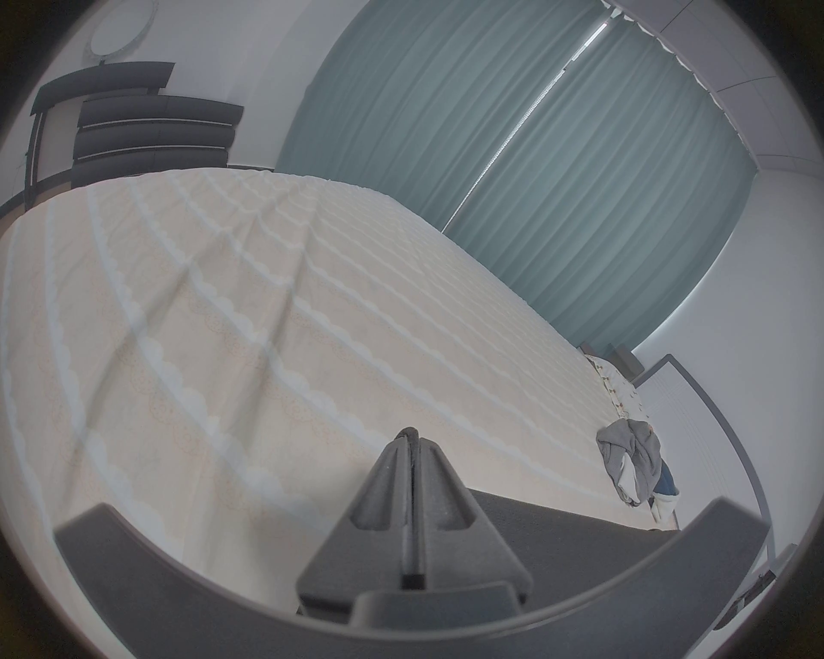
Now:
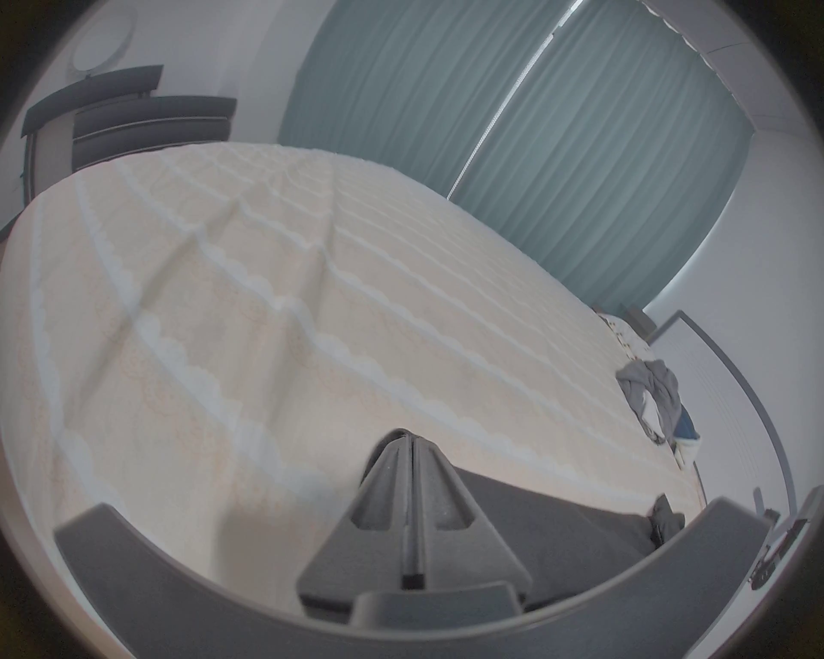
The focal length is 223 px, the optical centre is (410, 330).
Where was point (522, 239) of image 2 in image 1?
[516, 276]
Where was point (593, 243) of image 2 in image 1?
[587, 284]
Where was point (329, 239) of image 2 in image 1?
[283, 322]
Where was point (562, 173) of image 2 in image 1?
[560, 212]
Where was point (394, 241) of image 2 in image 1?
[363, 312]
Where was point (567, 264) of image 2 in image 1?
[559, 304]
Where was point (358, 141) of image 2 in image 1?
[359, 164]
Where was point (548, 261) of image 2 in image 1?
[540, 299]
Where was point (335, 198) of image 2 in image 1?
[308, 250]
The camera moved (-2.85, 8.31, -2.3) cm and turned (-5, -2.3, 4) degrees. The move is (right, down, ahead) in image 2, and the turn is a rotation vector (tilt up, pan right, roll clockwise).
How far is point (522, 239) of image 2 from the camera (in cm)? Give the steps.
Match in image 1: (516, 276)
Lens distortion: too large to triangulate
Depth by eye: about 135.0 cm
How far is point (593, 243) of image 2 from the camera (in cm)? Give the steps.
Match in image 1: (587, 284)
Lens distortion: too large to triangulate
Depth by eye: about 119.4 cm
